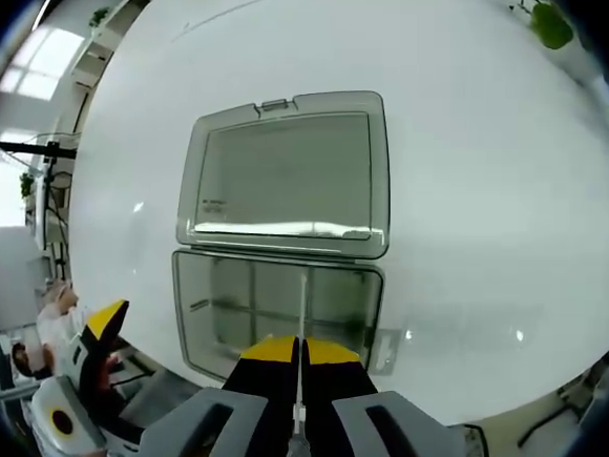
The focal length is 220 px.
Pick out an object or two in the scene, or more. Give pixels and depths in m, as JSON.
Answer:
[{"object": "divider", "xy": [301, 297], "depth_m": 0.173}]

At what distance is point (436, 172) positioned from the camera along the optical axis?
0.484 ft

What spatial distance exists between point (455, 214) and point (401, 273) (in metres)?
0.063

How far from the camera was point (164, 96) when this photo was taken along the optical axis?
234 millimetres

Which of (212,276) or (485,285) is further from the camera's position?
(212,276)

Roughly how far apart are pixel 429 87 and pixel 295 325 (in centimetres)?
24.2

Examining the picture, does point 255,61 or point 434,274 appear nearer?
point 434,274

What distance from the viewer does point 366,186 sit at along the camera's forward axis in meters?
0.138

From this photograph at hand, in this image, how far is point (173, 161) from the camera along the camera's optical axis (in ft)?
0.719

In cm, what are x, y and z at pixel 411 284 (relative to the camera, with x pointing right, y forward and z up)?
(8.2, 15.3, -4.2)

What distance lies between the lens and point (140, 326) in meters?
0.247

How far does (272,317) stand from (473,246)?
179 millimetres

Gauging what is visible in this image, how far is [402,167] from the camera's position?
0.509 feet

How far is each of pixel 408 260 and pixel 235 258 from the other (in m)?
0.145

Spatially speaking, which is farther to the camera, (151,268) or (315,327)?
(151,268)

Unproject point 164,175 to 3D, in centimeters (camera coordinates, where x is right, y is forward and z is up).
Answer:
(-16.7, 22.4, 6.5)

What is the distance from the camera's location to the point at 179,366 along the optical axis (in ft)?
0.734

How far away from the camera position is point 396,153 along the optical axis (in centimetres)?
15.6
